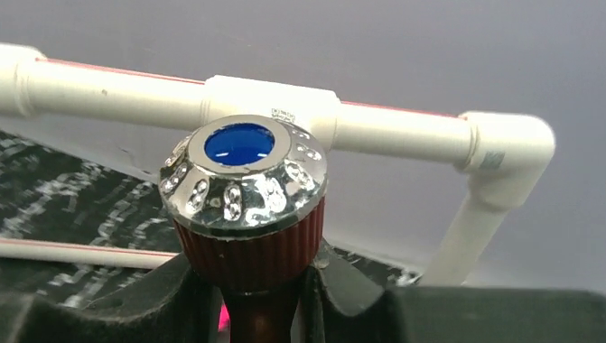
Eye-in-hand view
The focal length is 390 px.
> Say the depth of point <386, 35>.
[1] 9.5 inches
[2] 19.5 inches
2
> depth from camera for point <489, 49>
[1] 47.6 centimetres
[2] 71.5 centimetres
1
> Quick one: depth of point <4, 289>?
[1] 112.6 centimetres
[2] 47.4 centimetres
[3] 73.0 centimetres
2
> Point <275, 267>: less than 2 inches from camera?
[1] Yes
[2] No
2
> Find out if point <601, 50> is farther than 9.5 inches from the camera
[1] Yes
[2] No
1
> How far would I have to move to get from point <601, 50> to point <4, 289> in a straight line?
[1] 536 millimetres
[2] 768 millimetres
2
